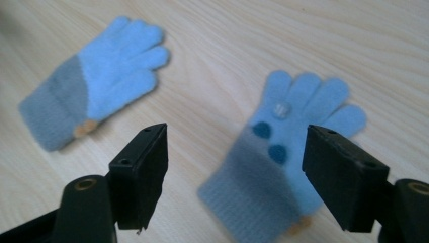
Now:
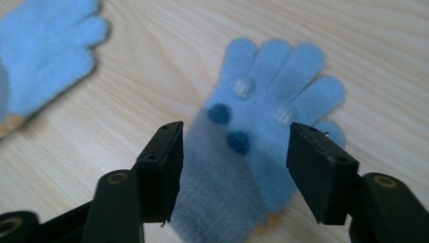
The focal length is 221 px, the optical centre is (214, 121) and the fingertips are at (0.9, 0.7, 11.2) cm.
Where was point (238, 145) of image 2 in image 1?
[278, 156]
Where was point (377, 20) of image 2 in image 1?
[393, 62]
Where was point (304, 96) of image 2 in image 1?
[332, 120]
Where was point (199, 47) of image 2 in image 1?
[244, 75]
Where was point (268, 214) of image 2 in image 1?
[301, 216]
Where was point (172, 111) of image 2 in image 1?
[219, 126]
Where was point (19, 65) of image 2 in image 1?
[97, 80]
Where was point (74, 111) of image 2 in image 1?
[136, 121]
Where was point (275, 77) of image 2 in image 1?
[308, 103]
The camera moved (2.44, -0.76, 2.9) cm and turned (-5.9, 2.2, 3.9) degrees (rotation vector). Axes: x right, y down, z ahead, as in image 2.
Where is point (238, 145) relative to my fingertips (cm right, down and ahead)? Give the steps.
In image 1: (278, 156)
Lens distortion: small
Without the rotation = (278, 156) rotated by (5.9, -2.2, -3.9) degrees = (270, 129)
Shift in x = 270 - 238 = 32 px
Pixels from centre = 270 - 214 = 56 px
Depth = (focal length · move right - pixels from centre · move ahead) / shift = (221 · 2.44 - 56 · 2.9) / 32 = (539.24 - 162.4) / 32 = 376.84 / 32 = 11.8 cm
Right of the camera = (x - centre x) · depth / focal length = (238 - 214) · 11.8 / 221 = 1.3 cm
Down from the camera = (y - centre y) · depth / focal length = (145 - 121) · 11.8 / 221 = 1.3 cm
From the fingertips = (right, down, depth) - fingertips = (1.3, 1.3, 11.8) - (0.9, 0.7, 11.2) = (0.4, 0.6, 0.6) cm
Between the fingers? yes
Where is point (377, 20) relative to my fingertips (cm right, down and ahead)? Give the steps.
In image 1: (393, 62)
Lens distortion: small
Without the rotation = (393, 62) rotated by (5.9, -2.2, -3.9) degrees = (380, 27)
Shift in y = 27 - 20 = 7 px, too small to triangulate
Estimated depth ≈ 13.7 cm
Right of the camera ≈ 10.3 cm
Down from the camera ≈ -6.3 cm
From the fingertips = (right, down, depth) - fingertips = (10.3, -6.3, 13.7) - (0.9, 0.7, 11.2) = (9.4, -7.0, 2.5) cm
Between the fingers? no
